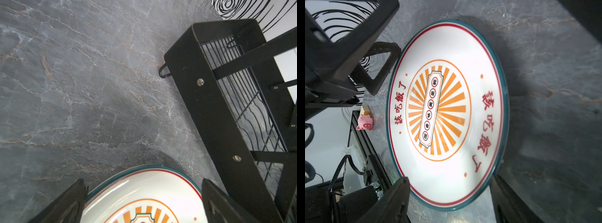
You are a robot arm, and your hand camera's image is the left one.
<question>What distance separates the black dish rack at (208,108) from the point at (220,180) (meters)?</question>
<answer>0.138m.</answer>
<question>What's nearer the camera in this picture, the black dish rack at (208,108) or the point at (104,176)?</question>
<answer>The point at (104,176).</answer>
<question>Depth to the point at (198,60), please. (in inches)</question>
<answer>5.6in.</answer>
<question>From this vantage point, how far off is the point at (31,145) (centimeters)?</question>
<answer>10.2cm.</answer>
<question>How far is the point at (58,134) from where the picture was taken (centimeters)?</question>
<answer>11.3cm.</answer>
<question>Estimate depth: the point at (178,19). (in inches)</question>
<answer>10.1in.</answer>
